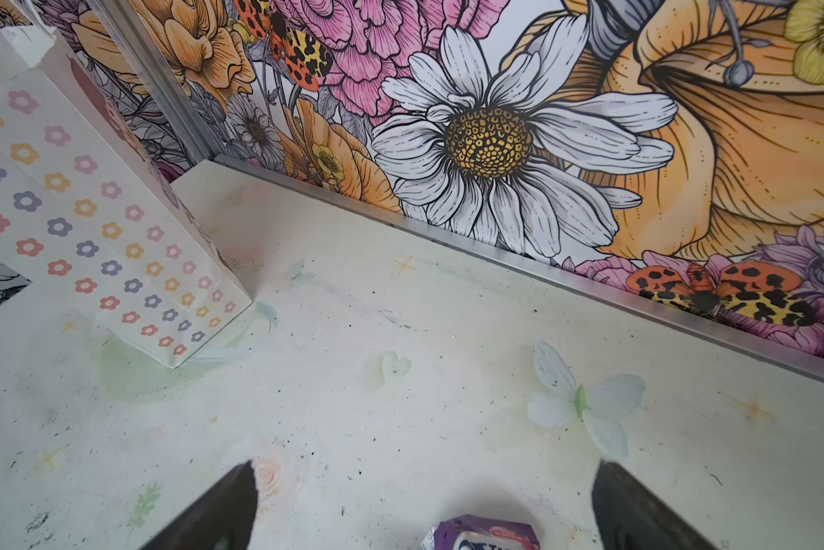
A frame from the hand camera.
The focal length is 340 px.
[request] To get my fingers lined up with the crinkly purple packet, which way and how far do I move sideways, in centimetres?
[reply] Right 3.3 cm.
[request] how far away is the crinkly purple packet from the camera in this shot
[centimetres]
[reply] About 23.1 cm.
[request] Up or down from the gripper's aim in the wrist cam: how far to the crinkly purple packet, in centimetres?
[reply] Down 16.2 cm.
